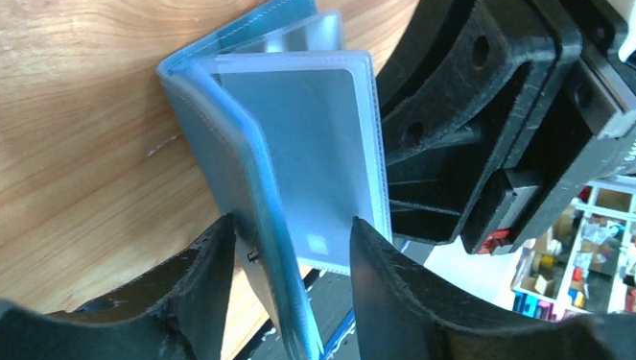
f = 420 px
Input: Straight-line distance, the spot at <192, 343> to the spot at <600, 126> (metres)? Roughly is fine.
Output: roughly 0.10 metres
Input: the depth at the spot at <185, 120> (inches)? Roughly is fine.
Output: roughly 5 inches
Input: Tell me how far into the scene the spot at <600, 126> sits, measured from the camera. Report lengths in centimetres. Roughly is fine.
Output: roughly 10 centimetres
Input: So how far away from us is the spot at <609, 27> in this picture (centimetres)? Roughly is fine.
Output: roughly 10 centimetres
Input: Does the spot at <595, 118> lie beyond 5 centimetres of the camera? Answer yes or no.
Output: yes
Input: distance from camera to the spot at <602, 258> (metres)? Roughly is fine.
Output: roughly 4.32 metres
